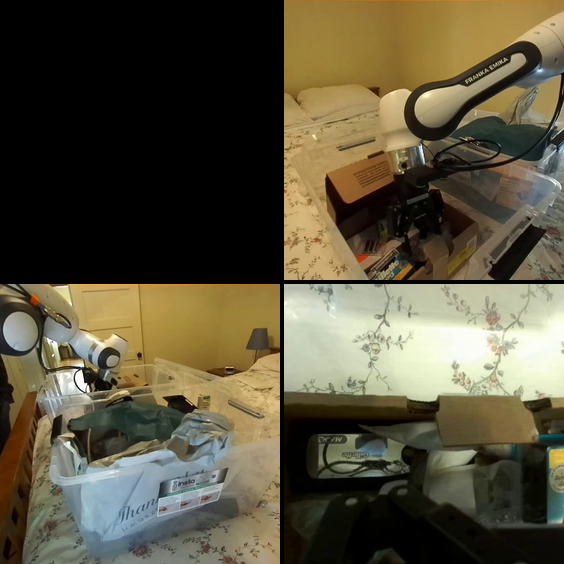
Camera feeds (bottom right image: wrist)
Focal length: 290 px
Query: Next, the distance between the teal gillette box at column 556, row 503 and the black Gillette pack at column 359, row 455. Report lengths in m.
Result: 0.152
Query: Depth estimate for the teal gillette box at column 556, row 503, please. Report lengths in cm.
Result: 18.9
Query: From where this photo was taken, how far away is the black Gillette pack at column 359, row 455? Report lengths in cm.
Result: 23.2
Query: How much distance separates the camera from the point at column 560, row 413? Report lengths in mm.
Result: 205
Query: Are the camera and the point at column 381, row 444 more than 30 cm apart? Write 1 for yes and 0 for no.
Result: 0
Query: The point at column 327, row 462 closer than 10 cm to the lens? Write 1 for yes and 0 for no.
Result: 0
